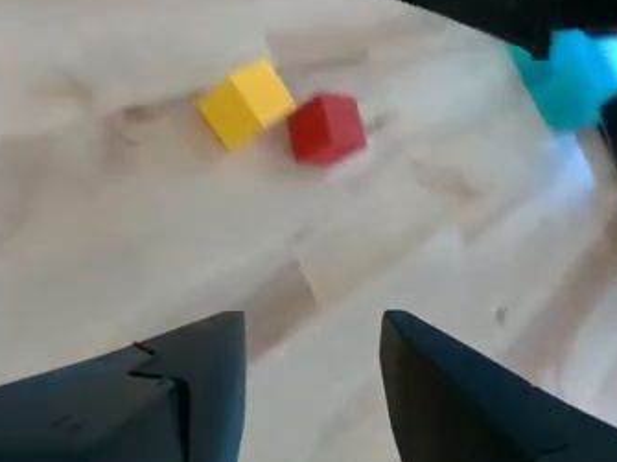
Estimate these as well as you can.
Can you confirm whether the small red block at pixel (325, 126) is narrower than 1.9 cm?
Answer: no
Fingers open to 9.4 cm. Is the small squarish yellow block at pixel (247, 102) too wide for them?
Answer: no
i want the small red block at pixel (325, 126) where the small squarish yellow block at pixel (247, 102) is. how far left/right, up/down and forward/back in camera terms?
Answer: left by 4.1 cm, up by 0.7 cm and back by 2.6 cm
